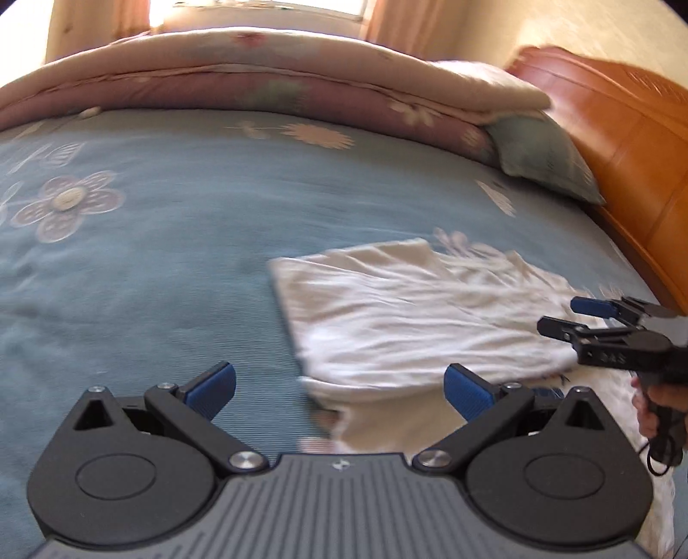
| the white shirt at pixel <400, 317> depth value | 279 millimeters |
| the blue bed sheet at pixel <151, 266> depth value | 256 millimeters |
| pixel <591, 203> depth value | 777 millimeters |
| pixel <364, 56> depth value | 625 millimeters |
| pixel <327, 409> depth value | 210 millimeters |
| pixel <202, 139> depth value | 482 millimeters |
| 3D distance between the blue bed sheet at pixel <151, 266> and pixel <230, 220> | 106 millimeters |
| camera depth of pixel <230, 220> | 329 millimeters |
